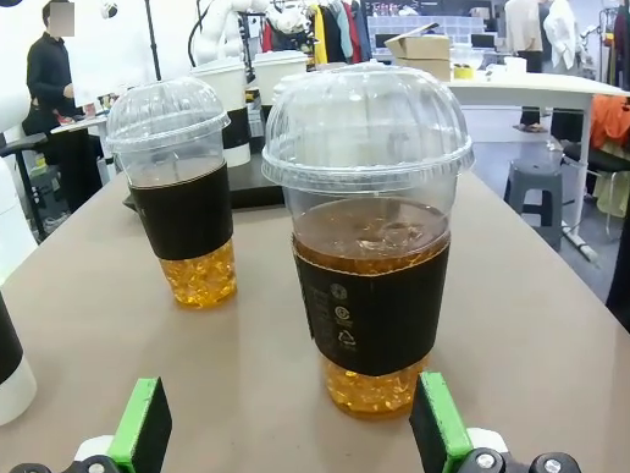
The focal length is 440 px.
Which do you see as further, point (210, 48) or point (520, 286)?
point (210, 48)

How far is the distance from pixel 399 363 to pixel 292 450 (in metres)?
0.075

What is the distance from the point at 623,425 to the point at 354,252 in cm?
19.2

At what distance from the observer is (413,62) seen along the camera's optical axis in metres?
1.621

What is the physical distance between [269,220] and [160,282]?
0.156 m

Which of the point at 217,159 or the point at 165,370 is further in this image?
the point at 217,159

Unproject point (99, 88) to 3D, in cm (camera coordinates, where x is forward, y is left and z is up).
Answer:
(207.2, 113.3, 80.1)

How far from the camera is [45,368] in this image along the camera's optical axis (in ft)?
0.943

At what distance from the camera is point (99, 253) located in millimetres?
467

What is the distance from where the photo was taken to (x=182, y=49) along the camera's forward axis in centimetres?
246.1

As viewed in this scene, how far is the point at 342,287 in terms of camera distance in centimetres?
18.3

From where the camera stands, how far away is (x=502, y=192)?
9.348 ft

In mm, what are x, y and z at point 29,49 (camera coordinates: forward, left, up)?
(2202, 1770, 1210)

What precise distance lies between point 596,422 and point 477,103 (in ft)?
5.520

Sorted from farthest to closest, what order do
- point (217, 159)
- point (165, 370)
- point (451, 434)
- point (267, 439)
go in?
1. point (217, 159)
2. point (165, 370)
3. point (267, 439)
4. point (451, 434)

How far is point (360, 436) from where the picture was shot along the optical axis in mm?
220

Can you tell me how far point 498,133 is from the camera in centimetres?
438.3

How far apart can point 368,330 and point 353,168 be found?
0.075m

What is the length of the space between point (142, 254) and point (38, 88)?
8.398 ft

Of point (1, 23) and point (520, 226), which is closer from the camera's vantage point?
point (520, 226)

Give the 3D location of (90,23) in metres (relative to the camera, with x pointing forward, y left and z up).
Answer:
(2.205, 1.321, 1.297)

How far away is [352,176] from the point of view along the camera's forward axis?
6.05 inches

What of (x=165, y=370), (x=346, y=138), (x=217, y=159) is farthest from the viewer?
(x=217, y=159)
